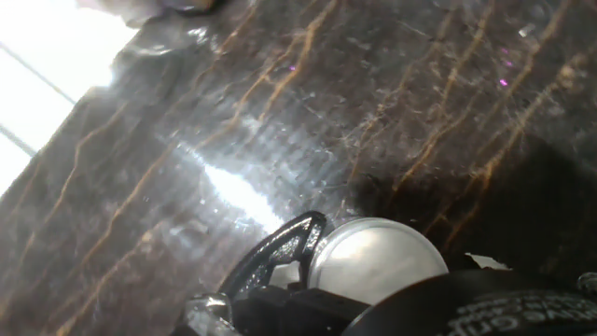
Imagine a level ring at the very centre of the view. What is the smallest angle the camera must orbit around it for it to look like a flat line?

86°

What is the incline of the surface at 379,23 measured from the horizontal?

0°

